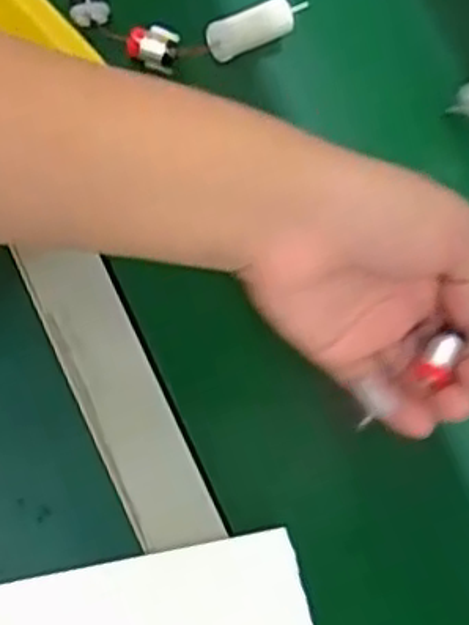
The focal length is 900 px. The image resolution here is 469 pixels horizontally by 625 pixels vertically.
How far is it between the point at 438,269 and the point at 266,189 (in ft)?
0.273

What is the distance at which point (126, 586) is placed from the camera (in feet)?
1.303

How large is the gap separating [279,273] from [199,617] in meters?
0.160

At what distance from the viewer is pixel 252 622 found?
404mm

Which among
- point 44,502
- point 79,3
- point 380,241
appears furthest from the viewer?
point 79,3

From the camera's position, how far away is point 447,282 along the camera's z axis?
0.400 metres

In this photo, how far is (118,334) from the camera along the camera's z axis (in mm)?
449

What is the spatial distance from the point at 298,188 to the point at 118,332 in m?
0.133

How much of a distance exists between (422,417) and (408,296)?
56 mm

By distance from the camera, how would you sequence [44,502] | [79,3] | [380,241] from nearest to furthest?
1. [380,241]
2. [44,502]
3. [79,3]

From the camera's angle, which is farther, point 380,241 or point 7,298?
point 7,298

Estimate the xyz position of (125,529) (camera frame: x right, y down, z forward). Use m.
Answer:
(-0.051, 0.102, 0.411)

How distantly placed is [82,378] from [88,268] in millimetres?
55

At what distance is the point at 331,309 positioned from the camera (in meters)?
0.402

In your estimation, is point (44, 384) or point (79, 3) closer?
point (44, 384)

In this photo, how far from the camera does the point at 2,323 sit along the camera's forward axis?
0.427m

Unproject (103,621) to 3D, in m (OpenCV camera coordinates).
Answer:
(-0.059, 0.139, 0.390)

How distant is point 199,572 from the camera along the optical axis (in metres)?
0.406

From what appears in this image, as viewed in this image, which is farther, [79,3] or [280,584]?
[79,3]

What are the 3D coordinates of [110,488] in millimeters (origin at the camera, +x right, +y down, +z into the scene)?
(-59, 84, 418)

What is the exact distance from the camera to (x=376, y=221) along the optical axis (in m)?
0.372

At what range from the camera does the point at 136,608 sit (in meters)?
0.395

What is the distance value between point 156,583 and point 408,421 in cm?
13.6
